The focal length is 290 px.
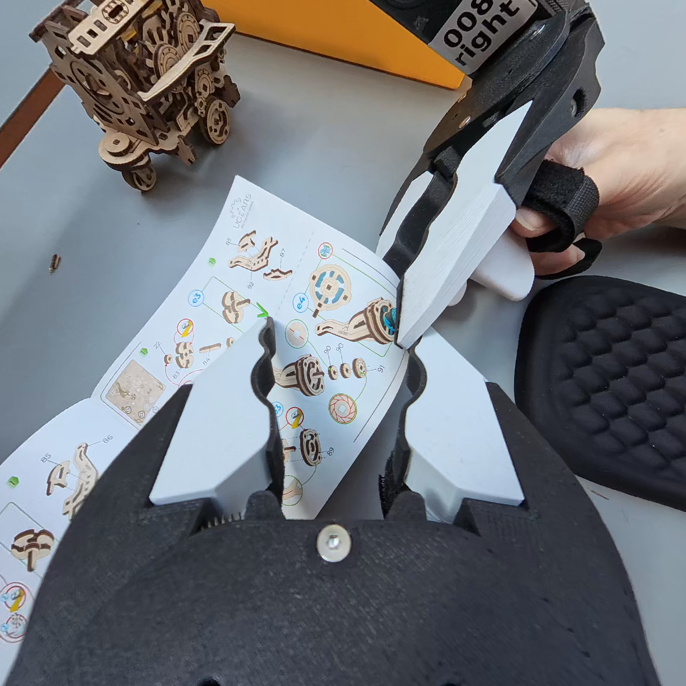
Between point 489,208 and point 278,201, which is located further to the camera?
point 278,201

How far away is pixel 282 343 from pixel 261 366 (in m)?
0.052

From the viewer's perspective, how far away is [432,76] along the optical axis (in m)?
0.231

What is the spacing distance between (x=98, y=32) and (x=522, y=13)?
193 mm

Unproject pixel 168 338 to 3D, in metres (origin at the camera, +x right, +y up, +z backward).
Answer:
(-0.103, 0.003, -0.170)

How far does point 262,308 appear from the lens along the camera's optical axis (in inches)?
6.18

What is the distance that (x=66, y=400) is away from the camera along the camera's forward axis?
16.3cm

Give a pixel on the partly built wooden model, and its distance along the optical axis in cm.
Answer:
[141, 85], 15.8 cm

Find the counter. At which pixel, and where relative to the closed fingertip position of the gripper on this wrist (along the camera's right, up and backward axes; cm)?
[315,159], offset (-2.0, 12.2, -6.2)

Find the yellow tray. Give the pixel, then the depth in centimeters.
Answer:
[334, 33], 22.1 centimeters

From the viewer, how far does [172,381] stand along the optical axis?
0.164 m

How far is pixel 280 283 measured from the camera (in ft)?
0.501

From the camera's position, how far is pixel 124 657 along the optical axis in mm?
39

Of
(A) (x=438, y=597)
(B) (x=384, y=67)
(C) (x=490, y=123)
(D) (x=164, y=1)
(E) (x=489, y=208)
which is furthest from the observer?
(B) (x=384, y=67)

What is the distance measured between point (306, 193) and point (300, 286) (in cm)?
9.8

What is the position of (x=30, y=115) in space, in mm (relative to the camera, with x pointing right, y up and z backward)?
(-230, 167, -212)

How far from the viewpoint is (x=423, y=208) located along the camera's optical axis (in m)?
0.147

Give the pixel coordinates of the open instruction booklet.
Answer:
[237,230]

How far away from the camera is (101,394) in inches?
6.43

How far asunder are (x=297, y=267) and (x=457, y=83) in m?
0.222

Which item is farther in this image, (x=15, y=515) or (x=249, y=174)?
(x=249, y=174)
